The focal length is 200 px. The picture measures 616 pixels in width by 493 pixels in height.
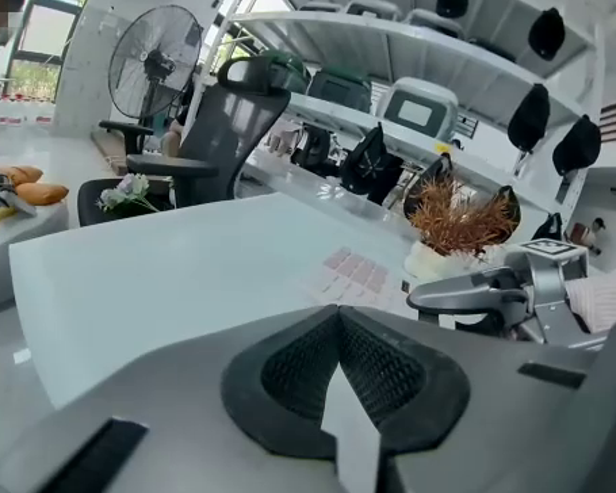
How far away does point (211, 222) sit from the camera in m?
0.354

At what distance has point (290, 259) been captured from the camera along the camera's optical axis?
348mm

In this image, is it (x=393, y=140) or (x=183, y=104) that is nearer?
(x=393, y=140)

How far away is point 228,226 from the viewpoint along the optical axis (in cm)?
36.3

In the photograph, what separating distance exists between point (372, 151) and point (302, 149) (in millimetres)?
1123

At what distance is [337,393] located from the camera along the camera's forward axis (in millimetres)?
173

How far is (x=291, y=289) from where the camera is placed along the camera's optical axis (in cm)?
28.7

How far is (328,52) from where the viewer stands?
911 millimetres

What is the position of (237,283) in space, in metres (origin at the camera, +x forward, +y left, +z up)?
(0.259, 0.089, -0.048)

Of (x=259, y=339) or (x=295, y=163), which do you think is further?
(x=295, y=163)

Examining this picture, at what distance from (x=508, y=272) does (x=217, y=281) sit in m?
0.323

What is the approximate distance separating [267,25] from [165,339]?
1.407 m

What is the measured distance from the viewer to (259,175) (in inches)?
35.59

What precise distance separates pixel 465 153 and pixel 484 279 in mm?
625

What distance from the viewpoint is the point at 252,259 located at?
1.024ft

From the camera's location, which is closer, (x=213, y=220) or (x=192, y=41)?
(x=213, y=220)

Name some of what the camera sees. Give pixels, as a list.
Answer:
- calculator [354, 268]

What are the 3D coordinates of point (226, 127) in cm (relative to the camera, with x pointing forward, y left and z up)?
(73.3, 34.7, 47.1)
